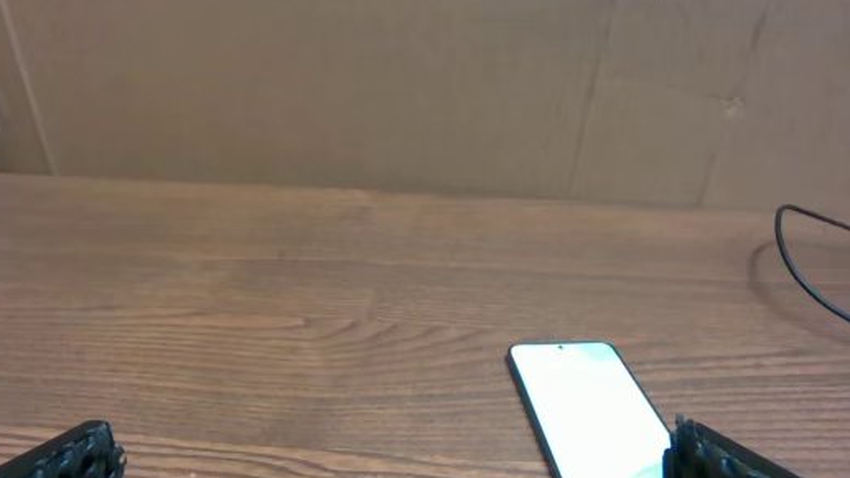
How should I move, left or right, to get my gripper in line with the phone? Answer: Right.
How far in front of the tool tip does the phone sit along the tool axis, ignoring sideways offset? Answer: About 16 centimeters.
